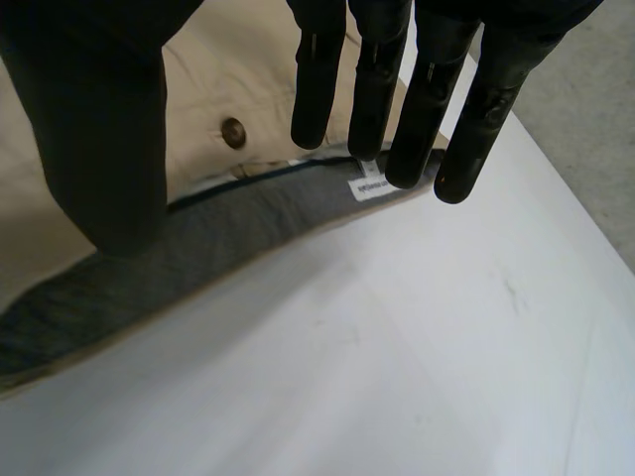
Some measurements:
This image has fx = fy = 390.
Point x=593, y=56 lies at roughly 0.559 meters from the camera.
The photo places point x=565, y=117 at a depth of 0.607 meters.
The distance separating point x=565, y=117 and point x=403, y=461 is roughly 0.608 meters.
